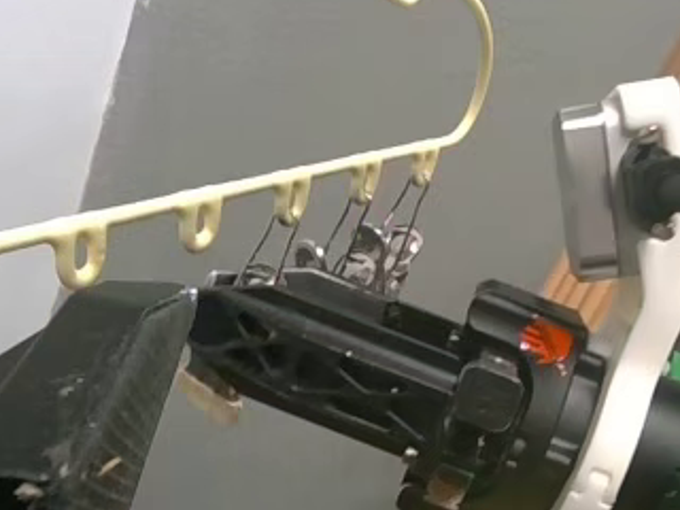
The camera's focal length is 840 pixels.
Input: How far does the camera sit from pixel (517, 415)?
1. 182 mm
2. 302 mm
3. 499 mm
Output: 1.
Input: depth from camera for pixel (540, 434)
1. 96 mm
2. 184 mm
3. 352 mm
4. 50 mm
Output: 2.
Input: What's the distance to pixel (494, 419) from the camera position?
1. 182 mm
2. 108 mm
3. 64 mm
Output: 1.
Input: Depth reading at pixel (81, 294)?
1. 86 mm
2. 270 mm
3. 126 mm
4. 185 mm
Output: 1.
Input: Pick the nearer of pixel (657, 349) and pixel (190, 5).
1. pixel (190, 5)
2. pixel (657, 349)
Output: 2.
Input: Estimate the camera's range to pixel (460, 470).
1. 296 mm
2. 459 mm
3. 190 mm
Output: 3.
